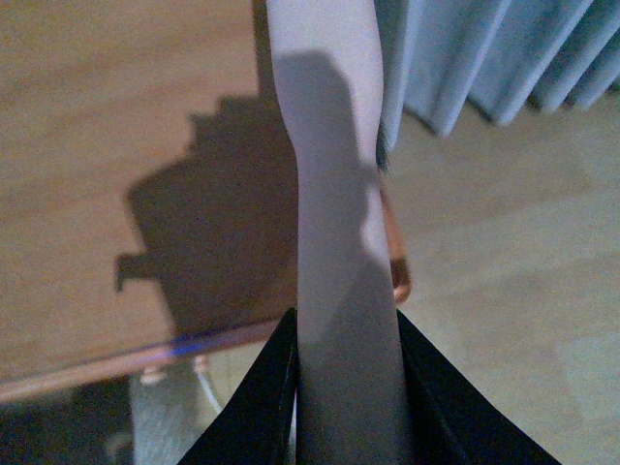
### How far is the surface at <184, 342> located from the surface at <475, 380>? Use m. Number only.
0.608

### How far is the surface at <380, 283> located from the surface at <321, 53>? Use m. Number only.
0.067

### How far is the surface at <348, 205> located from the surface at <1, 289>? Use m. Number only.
0.263

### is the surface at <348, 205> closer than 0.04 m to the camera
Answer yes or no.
no

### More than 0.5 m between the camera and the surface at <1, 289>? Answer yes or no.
no

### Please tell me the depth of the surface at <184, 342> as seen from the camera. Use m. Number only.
0.226

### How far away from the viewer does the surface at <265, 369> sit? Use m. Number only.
0.075

